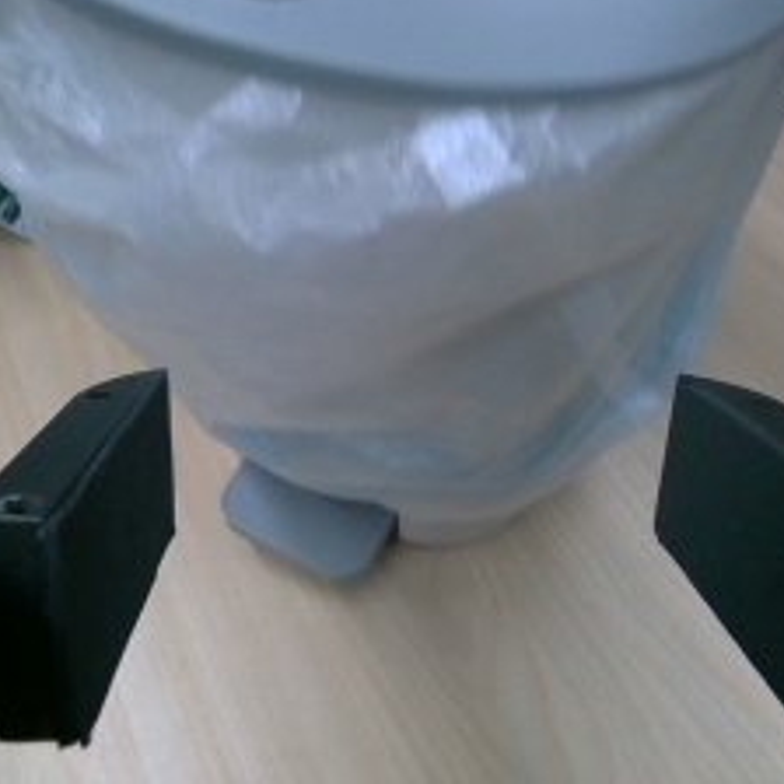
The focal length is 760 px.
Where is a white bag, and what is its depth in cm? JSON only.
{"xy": [411, 274], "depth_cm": 13.6}
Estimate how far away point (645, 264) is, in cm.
16.2
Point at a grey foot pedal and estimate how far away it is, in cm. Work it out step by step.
Position in the image: (330, 533)
Endpoints: (226, 500), (379, 551)
Apparent size = √((379 − 226)² + (551 − 500)²) = 161 px
True size ≈ 6.5 cm
Depth = focal length × true size ÷ apparent size = 760 × 6.5 ÷ 161 = 30.7 cm
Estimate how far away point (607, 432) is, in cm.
24.1
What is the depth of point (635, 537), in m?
0.324
